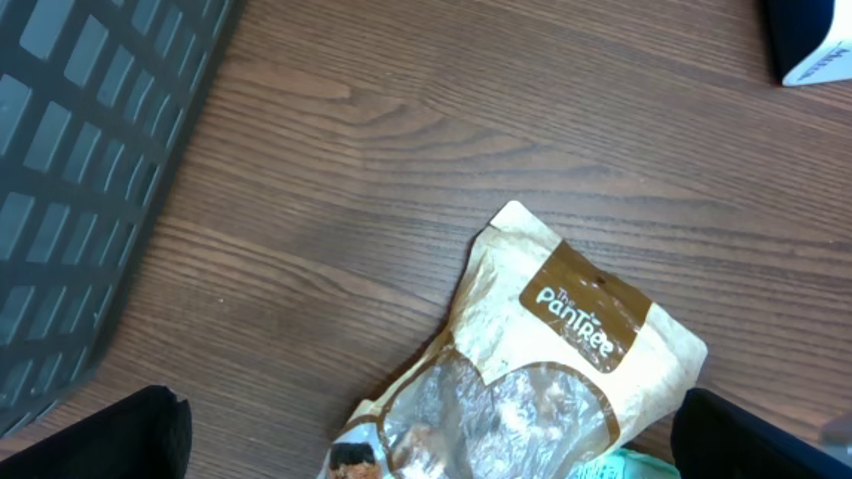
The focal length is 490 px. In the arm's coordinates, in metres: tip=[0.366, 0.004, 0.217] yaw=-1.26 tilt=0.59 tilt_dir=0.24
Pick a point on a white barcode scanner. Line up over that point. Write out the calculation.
White barcode scanner: at (827, 11)
Where the gripper would land: (397, 340)
Error right in the image ≈ 0.262 m
Error up in the image ≈ 0.203 m
Image right, in the arm's axes = (cos(yaw), sin(yaw)) = (cos(-1.26), sin(-1.26)) = (0.306, -0.952)
Image up, in the arm's axes = (-sin(yaw), cos(yaw)) = (0.952, 0.306)
Move = error right × image right + error up × image up = 0.262 × (0.306, -0.952) + 0.203 × (0.952, 0.306) = (0.273, -0.187) m
New position = tip + move = (0.366, 0.004) + (0.273, -0.187) = (0.639, -0.183) m
Length of the move = √(0.273² + (-0.187)²) = 0.331 m
Already lined up (within 0.02 m)? 0.331 ≥ 0.02, so no
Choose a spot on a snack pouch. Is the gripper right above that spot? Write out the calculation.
Snack pouch: at (559, 363)
Where the gripper would land: (397, 340)
Error right in the image ≈ 0.096 m
Error up in the image ≈ -0.011 m
Image right, in the arm's axes = (cos(yaw), sin(yaw)) = (cos(-1.26), sin(-1.26)) = (0.306, -0.952)
Image up, in the arm's axes = (-sin(yaw), cos(yaw)) = (0.952, 0.306)
Move = error right × image right + error up × image up = 0.096 × (0.306, -0.952) + (-0.011) × (0.952, 0.306) = (0.019, -0.095) m
New position = tip + move = (0.366, 0.004) + (0.019, -0.095) = (0.385, -0.091) m
Length of the move = √(0.019² + (-0.095)²) = 0.097 m
Lined up (within 0.02 m)? 0.097 ≥ 0.02, so no
